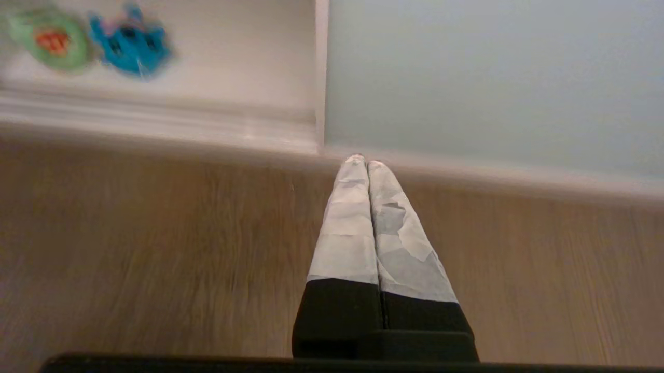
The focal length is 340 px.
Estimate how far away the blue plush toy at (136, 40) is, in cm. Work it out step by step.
Physical size ~ 14.6 cm
Edges: (103, 51), (164, 32)
Apparent size = sqrt((164 - 103)**2 + (51 - 32)**2) = 64 px
Depth = focal length * physical size / apparent size = 340 * 14.6 / 64 = 77.6 cm
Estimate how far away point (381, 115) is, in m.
0.60
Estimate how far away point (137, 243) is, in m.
0.70
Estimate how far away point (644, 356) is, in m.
0.69
